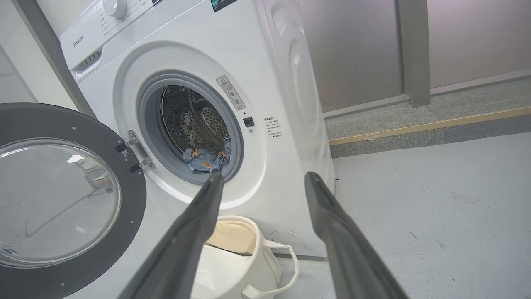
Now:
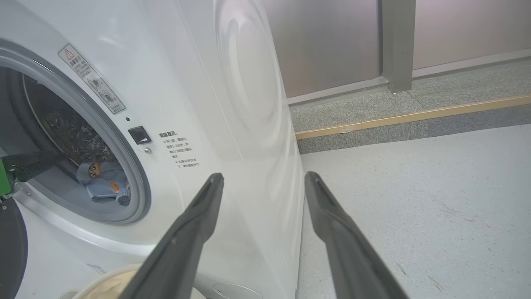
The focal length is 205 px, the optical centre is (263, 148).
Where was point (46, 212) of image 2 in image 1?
[159, 181]
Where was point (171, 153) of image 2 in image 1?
[267, 129]
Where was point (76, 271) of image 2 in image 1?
[167, 230]
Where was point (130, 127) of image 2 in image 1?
[244, 117]
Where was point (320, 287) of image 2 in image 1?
hidden
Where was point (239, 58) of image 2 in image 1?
[298, 82]
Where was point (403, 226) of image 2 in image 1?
[417, 208]
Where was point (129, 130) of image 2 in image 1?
[243, 119]
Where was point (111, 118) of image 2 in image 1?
[235, 113]
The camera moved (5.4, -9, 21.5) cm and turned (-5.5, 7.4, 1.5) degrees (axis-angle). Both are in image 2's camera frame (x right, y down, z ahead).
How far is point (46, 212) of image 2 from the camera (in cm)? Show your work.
In image 1: (159, 181)
Lens distortion: too large to triangulate
Depth ≈ 44.5 cm
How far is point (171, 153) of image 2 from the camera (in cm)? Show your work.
In image 1: (267, 129)
Lens distortion: small
Corrected for the turn = (267, 129) rotated by (5.5, -7.4, -1.5) degrees = (240, 109)
Disparity in x = 240 - 171 = 69 px
Pixels from centre = 240 - 263 = -23 px
Depth = (focal length * move right - pixels from centre * move ahead) / disparity = (205 * 5.4 - (-23) * 21.5) / 69 = (1107 - (-494.5)) / 69 = 1601.5 / 69 = 23.2 cm
